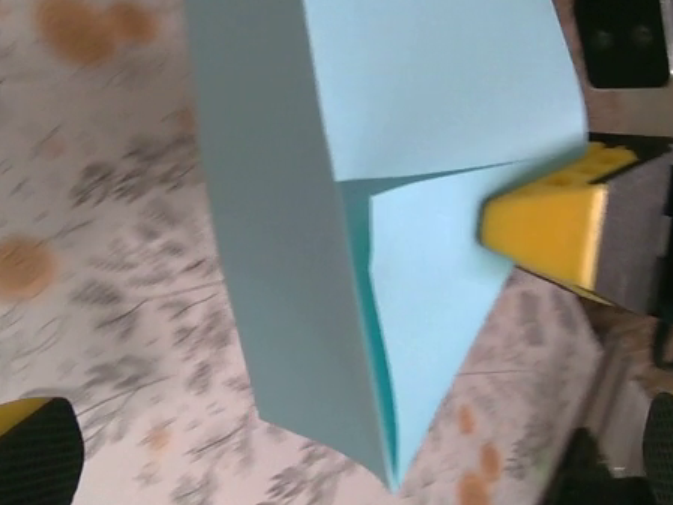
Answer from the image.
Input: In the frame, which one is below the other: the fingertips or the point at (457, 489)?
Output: In the frame, the point at (457, 489) is below the fingertips.
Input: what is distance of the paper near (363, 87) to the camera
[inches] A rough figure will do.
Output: Its depth is about 7 in.
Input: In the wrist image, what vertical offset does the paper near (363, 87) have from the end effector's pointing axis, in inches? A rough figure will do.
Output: Around 1 in up, I think.
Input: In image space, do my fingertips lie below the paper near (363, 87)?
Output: Yes.
